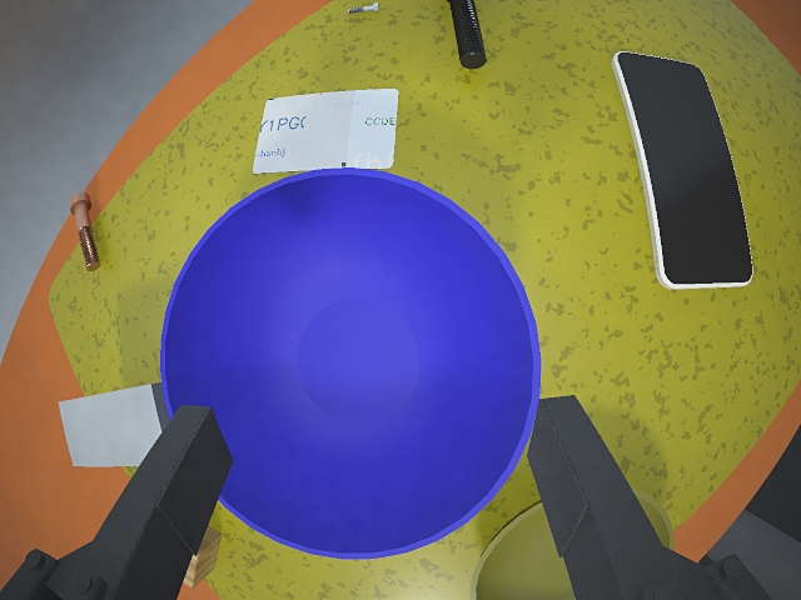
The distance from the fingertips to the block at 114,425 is 151 mm.
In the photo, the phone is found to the right of the gripper.
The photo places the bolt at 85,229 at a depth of 219 mm.
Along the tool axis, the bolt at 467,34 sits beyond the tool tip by 162 mm.
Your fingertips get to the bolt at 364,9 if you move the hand 16 mm to the left, 162 mm up and 205 mm forward.
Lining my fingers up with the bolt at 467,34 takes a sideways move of 46 mm to the right.
